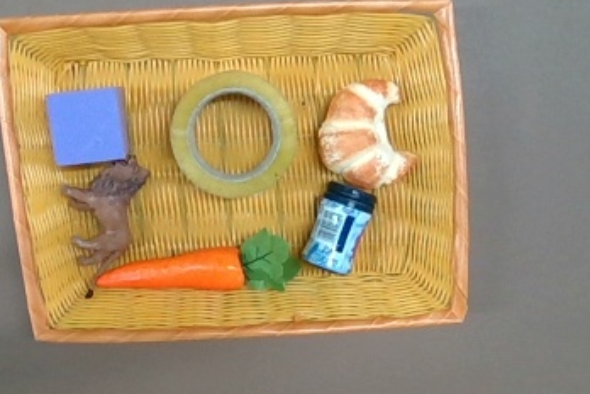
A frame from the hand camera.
Prompt: Is the purple block small enough across to fit a 10 cm opening?
Response: yes

Prompt: Could you tell me whether the tape would fit into a gap 30 cm wide?
Response: yes

Prompt: Grasp planning: width of the yellow basket? [cm]
Response: 39.3

Prompt: i need the depth for the croissant
[cm]
Response: 58.2

Prompt: If you stretched a string from the croissant at pixel (356, 150) straight to the purple block at pixel (85, 119), how long would it be? [cm]
Response: 23.6

Prompt: what depth is the yellow basket at
[cm]
Response: 60.0

